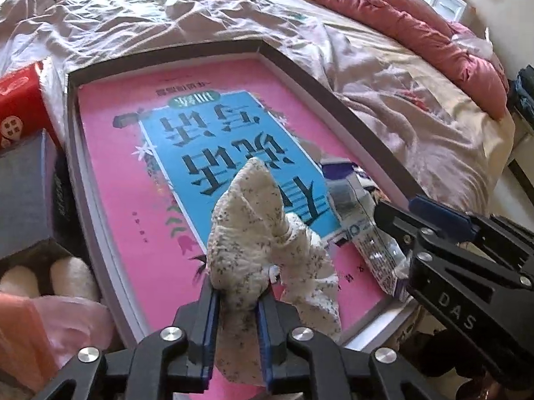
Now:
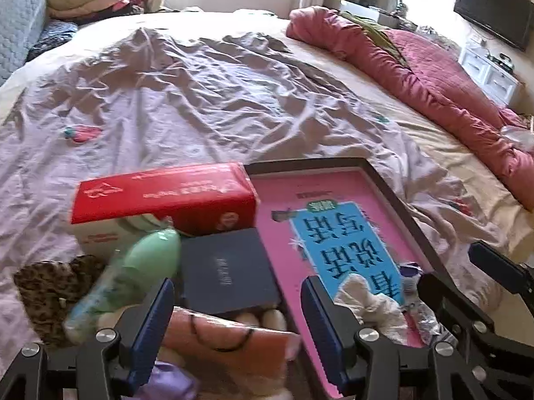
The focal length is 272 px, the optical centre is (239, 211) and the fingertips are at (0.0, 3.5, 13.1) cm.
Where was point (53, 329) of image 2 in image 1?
out of view
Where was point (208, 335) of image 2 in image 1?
out of view
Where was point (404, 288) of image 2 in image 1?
[335, 200]
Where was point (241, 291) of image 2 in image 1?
[4, 232]
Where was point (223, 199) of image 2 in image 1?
[0, 101]
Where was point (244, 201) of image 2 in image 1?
[23, 96]
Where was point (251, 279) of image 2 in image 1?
[20, 209]
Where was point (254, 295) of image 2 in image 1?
[16, 236]
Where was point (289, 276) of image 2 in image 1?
[126, 200]
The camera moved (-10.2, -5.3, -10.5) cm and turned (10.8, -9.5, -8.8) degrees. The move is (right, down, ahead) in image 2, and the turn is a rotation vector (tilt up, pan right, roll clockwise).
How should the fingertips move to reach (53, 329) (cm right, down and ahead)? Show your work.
In image 1: out of view, so can't triangulate
Estimated depth ≈ 18.6 cm
Right of the camera ≈ -16.7 cm
Down from the camera ≈ 10.6 cm
From the fingertips = (right, down, depth) - fingertips = (-16.7, 10.6, 18.6) - (0.0, 3.5, 13.1) = (-16.7, 7.1, 5.5) cm
If I closed now, would that point be between the fingertips? no
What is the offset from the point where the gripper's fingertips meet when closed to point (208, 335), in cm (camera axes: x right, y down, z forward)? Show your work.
In image 1: out of view, so can't triangulate
Estimated depth ≈ 17.7 cm
Right of the camera ≈ -2.2 cm
Down from the camera ≈ 8.8 cm
From the fingertips = (right, down, depth) - fingertips = (-2.2, 8.8, 17.7) - (0.0, 3.5, 13.1) = (-2.2, 5.3, 4.6) cm
If I closed now, would that point be between the fingertips? no
